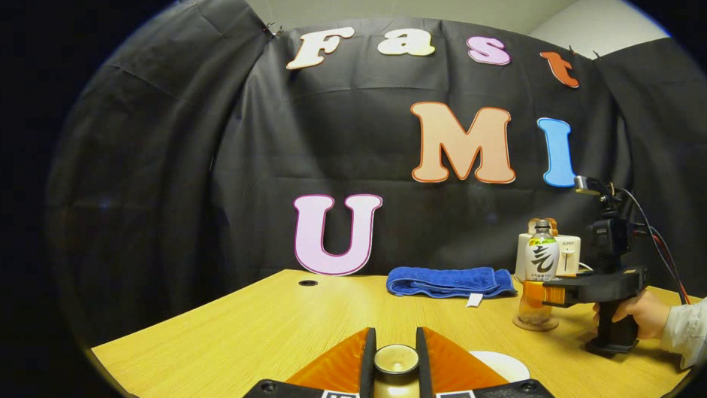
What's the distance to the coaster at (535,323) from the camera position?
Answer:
The distance between the lens and the coaster at (535,323) is 25.7 cm.
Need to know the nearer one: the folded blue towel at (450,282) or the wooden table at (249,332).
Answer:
Looking at the folded blue towel at (450,282) and the wooden table at (249,332), the camera sits closer to the wooden table.
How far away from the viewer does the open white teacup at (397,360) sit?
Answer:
In camera coordinates, the open white teacup at (397,360) has a depth of 10.3 cm.
